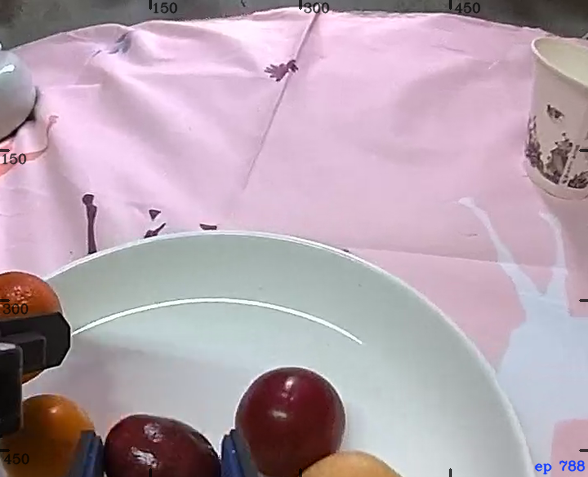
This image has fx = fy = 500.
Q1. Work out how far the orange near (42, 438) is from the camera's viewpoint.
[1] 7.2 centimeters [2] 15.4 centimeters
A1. [2] 15.4 centimeters

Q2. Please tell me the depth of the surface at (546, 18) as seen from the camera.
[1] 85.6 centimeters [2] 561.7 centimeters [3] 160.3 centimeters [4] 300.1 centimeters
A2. [1] 85.6 centimeters

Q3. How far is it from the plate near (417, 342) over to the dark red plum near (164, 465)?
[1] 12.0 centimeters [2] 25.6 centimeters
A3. [1] 12.0 centimeters

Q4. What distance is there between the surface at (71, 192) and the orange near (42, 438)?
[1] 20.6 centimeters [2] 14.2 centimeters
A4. [1] 20.6 centimeters

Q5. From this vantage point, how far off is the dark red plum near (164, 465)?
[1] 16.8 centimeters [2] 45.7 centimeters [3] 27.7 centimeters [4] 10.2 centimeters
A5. [4] 10.2 centimeters

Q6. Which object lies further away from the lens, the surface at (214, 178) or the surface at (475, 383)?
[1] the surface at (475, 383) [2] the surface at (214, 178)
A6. [2] the surface at (214, 178)

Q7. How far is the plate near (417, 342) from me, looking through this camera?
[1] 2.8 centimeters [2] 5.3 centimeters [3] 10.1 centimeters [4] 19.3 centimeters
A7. [4] 19.3 centimeters

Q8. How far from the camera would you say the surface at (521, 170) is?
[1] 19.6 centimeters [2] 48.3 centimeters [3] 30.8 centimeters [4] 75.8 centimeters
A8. [3] 30.8 centimeters

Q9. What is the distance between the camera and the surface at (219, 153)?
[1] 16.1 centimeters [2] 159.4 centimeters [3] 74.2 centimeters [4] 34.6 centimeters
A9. [4] 34.6 centimeters

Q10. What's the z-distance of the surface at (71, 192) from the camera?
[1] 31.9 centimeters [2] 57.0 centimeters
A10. [1] 31.9 centimeters

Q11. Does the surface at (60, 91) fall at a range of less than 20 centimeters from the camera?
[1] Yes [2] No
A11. [2] No

